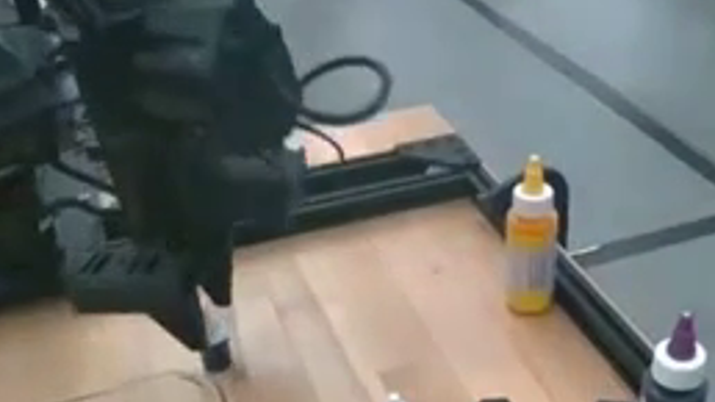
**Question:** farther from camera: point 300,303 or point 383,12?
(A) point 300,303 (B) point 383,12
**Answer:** (B)

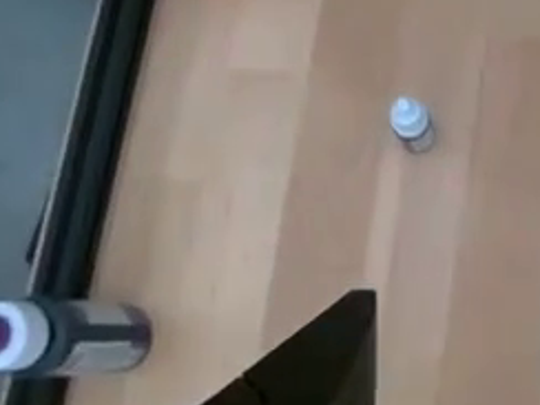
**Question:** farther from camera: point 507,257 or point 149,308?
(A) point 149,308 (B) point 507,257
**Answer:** (A)

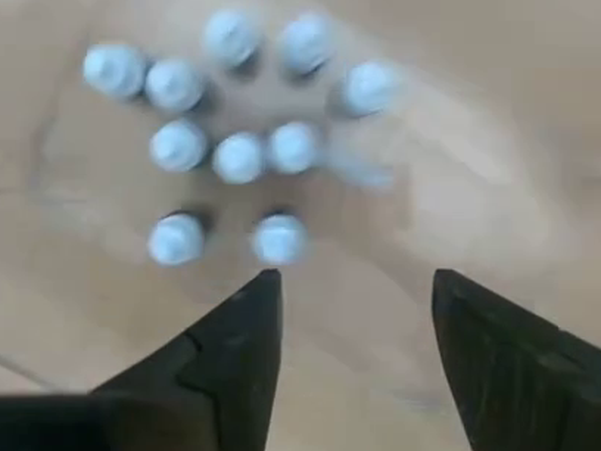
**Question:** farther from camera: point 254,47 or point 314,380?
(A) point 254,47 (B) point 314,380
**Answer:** (B)

